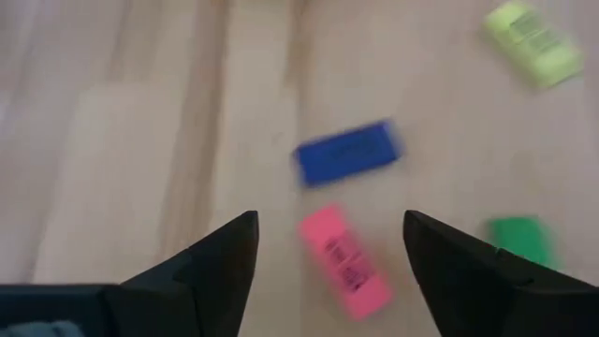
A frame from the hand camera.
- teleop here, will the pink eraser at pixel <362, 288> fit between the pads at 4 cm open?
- Yep.
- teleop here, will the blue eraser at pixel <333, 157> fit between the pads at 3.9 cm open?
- Yep.
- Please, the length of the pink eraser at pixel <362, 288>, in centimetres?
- 5.0 cm.
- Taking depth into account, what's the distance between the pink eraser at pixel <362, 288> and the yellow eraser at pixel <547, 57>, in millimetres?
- 147 mm.
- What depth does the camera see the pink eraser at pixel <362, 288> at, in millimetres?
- 132 mm.
